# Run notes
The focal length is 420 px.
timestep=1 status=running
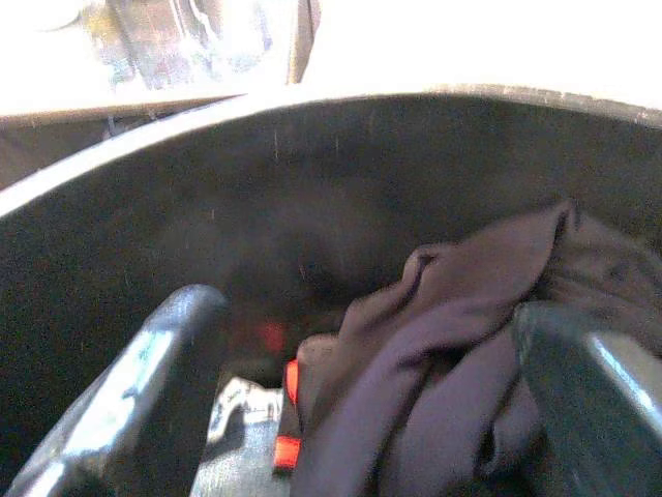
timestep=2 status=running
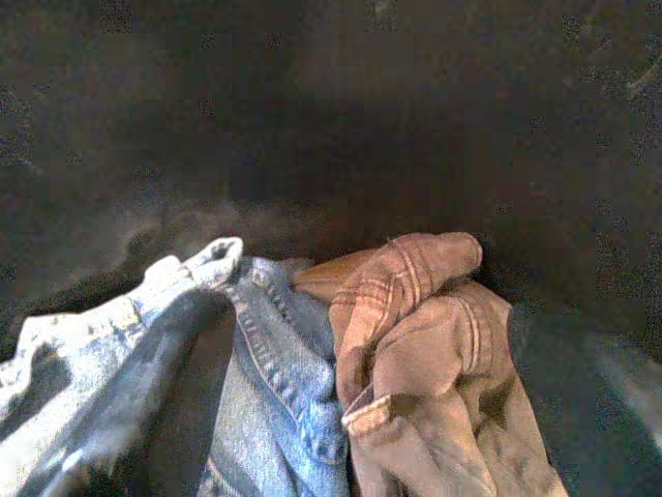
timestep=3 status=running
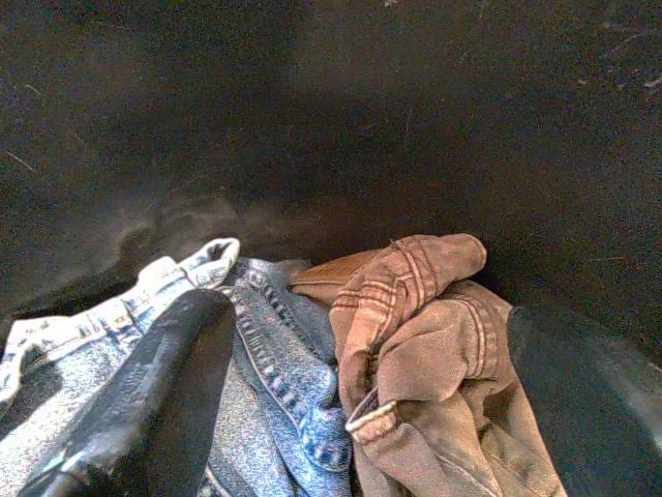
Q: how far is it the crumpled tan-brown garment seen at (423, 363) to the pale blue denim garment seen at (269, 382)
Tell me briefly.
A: Best guess: 6.6 cm.
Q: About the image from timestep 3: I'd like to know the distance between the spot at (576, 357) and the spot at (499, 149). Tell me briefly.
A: 9.1 cm or so.
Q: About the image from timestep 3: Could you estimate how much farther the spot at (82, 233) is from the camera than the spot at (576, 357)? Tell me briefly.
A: The gap is 11.5 cm.
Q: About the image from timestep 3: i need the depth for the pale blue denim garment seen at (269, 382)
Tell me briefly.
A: Looks like 17.8 cm.
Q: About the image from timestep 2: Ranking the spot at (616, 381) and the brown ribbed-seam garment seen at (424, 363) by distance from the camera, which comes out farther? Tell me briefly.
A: The brown ribbed-seam garment seen at (424, 363) is further away.
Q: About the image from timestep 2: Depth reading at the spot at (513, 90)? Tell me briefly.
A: Approximately 12.7 cm.
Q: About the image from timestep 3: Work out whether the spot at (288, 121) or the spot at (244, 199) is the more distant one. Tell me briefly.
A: It would be the spot at (244, 199).
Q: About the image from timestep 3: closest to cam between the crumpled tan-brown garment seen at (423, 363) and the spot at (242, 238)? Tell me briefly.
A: Going with the crumpled tan-brown garment seen at (423, 363).
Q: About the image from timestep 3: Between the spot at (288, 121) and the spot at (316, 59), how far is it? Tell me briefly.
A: 3.1 cm or so.
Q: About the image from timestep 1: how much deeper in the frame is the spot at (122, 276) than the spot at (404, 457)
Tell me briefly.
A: I'd say 4.0 cm.
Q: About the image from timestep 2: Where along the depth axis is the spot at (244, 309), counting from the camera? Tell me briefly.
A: Roughly 22.7 cm from the viewpoint.
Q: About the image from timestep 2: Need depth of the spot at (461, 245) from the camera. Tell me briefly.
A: 18.2 cm or so.
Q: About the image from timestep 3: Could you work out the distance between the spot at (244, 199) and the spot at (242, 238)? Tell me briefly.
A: It's about 4.1 cm.
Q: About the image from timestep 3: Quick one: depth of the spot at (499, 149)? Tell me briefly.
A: That's 14.6 cm.
